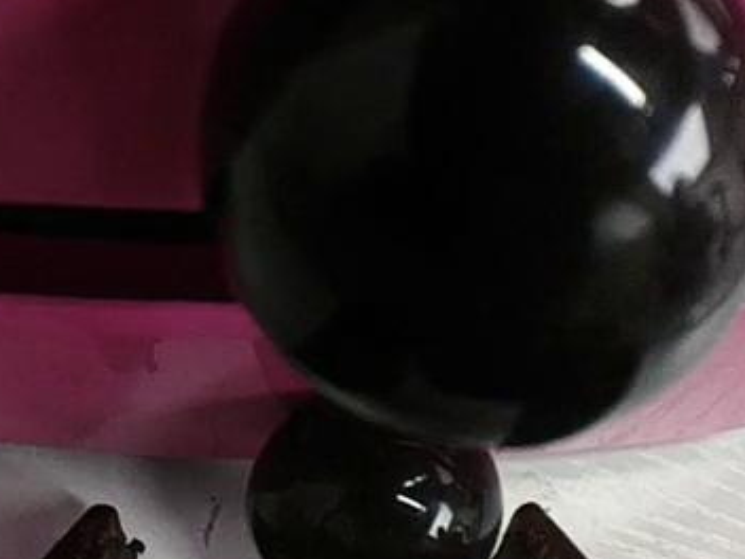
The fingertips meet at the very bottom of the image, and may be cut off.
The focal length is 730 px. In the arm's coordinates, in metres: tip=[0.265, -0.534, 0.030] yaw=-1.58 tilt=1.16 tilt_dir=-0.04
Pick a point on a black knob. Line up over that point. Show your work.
Black knob: at (375, 524)
Where the gripper would land: (316, 545)
Gap right in the picture ~ 0.005 m
Gap up in the picture ~ -0.003 m
Picture right, in the arm's axes = (cos(yaw), sin(yaw)) = (cos(-1.58), sin(-1.58)) = (-0.009, -1.000)
Picture up, in the arm's axes = (-sin(yaw), cos(yaw)) = (1.000, -0.009)
Move = gap right * picture right + gap up * picture up = 0.005 * (-0.009, -1.000) + (-0.003) * (1.000, -0.009) = (-0.003, -0.005) m
Target = tip + move = (0.265, -0.534) + (-0.003, -0.005) = (0.262, -0.539) m
Length of the move = sqrt((-0.003)**2 + (-0.005)**2) = 0.006 m
Lined up to begin with (within 0.02 m)? 0.006 < 0.02, so yes
